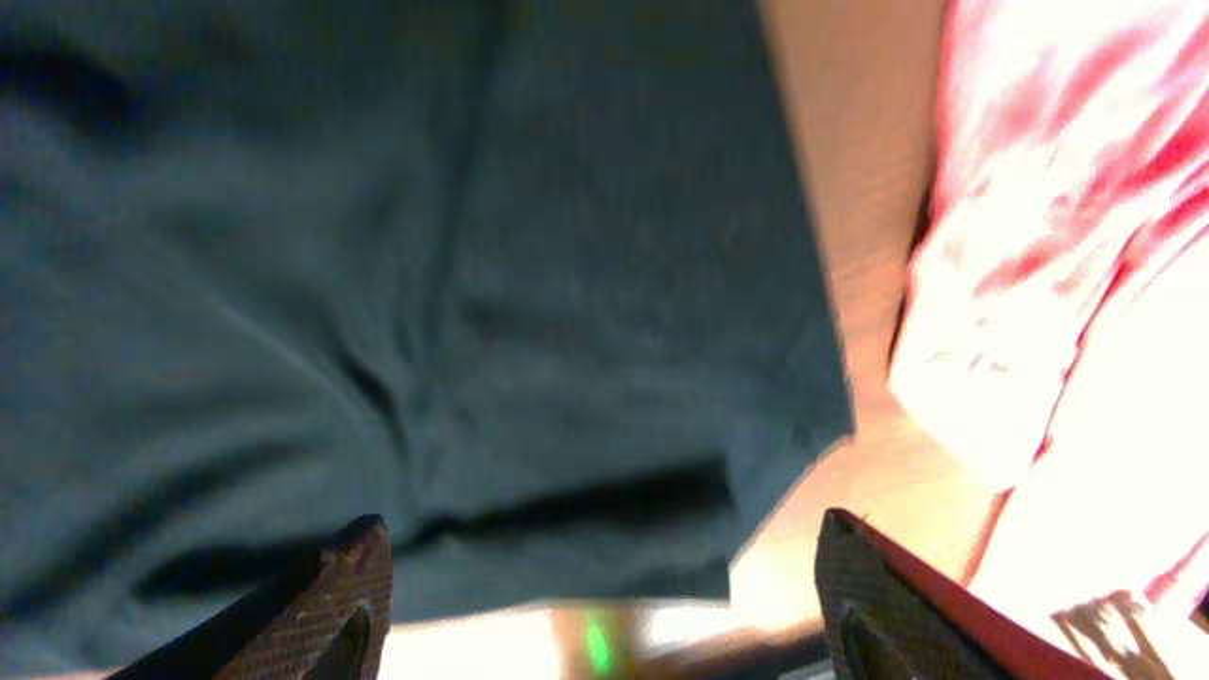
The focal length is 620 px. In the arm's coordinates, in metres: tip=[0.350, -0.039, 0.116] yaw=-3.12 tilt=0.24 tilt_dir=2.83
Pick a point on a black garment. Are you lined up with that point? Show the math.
Black garment: pixel (412, 280)
Going straight down, the gripper lands at: (514, 260)
Gap right in the picture ≈ -0.033 m
Gap up in the picture ≈ -0.004 m
Picture right, in the arm's axes = (cos(yaw), sin(yaw)) = (cos(-3.12), sin(-3.12)) = (-1.000, -0.022)
Picture up, in the arm's axes = (-sin(yaw), cos(yaw)) = (0.022, -1.000)
Move = gap right × picture right + gap up × picture up = -0.033 × (-1.000, -0.022) + (-0.004) × (0.022, -1.000) = (0.033, 0.005) m
Goal = tip + move = (0.350, -0.039) + (0.033, 0.005) = (0.383, -0.034) m
Distance to move = √(0.033² + 0.005²) = 0.033 m
Lined up (within 0.02 m)? 0.033 ≥ 0.02, so no
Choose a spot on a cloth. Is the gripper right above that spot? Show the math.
Cloth: pixel (1051, 367)
Going straight down, the gripper lands at: (514, 260)
Gap right in the picture ≈ 0.240 m
Gap up in the picture ≈ -0.069 m
Picture right, in the arm's axes = (cos(yaw), sin(yaw)) = (cos(-3.12), sin(-3.12)) = (-1.000, -0.022)
Picture up, in the arm's axes = (-sin(yaw), cos(yaw)) = (0.022, -1.000)
Move = gap right × picture right + gap up × picture up = 0.240 × (-1.000, -0.022) + (-0.069) × (0.022, -1.000) = (-0.242, 0.064) m
Goal = tip + move = (0.350, -0.039) + (-0.242, 0.064) = (0.108, 0.025) m
Distance to move = √((-0.242)² + 0.064²) = 0.250 m
Lined up (within 0.02 m)? 0.250 ≥ 0.02, so no
